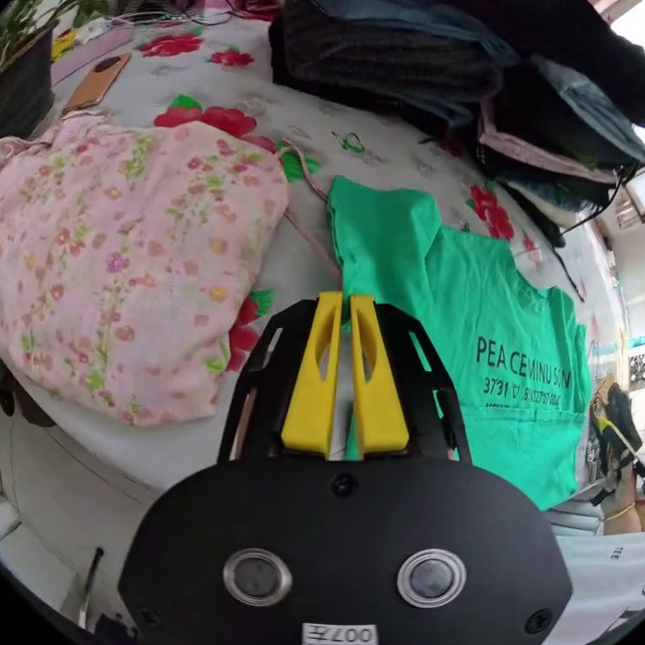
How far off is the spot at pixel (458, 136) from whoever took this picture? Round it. Estimated at 44 centimetres.
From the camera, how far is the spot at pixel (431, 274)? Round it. Around 30 centimetres.
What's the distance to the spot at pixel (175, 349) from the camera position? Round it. Its depth is about 16 centimetres.
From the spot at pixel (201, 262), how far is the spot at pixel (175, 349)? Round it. I get 7 centimetres.
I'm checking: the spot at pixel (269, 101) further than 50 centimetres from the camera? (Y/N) N
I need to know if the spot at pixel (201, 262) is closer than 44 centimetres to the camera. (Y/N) Y
